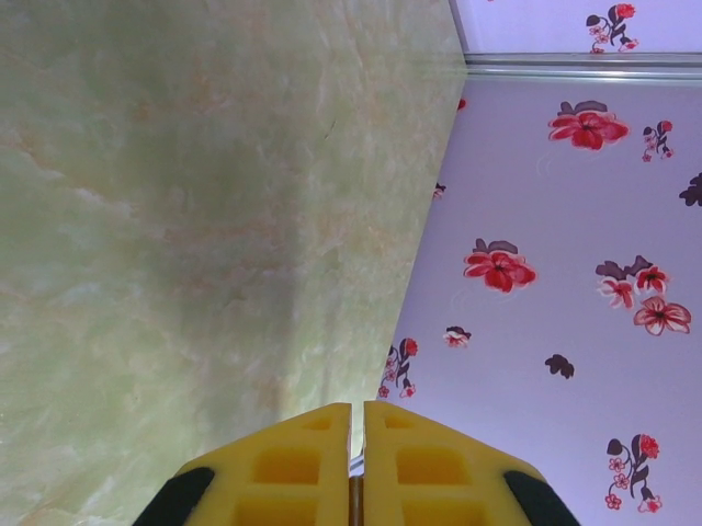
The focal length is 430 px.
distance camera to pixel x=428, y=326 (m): 0.77
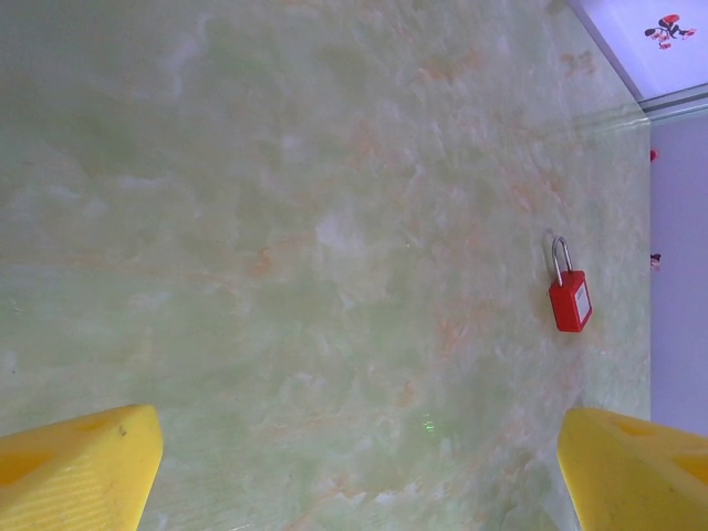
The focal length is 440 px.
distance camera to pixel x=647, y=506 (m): 0.07
